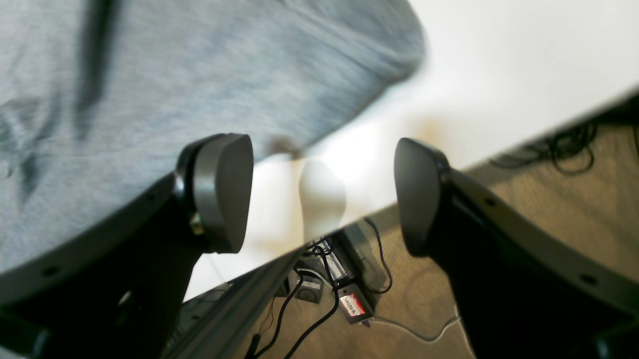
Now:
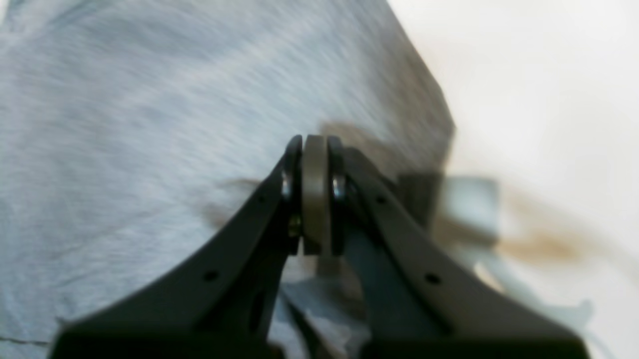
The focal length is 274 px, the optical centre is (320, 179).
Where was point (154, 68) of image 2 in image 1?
out of view
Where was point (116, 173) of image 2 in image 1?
[35, 26]
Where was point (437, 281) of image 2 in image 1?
on the gripper
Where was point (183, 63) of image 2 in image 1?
out of view
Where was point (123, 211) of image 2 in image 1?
[48, 57]
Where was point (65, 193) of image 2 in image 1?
[3, 73]
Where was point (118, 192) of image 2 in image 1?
[41, 42]
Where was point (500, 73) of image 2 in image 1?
out of view
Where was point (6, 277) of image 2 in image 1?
out of view
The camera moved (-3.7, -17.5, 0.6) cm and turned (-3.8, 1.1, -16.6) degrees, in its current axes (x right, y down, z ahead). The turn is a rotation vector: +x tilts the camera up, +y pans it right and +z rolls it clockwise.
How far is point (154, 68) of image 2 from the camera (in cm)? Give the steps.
Same point in image 1: out of view, so can't triangulate
Depth ≈ 15.9 cm
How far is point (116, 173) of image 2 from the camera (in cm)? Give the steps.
Same point in image 1: (35, 26)
Lens distortion: too large to triangulate
Depth ≈ 17.5 cm
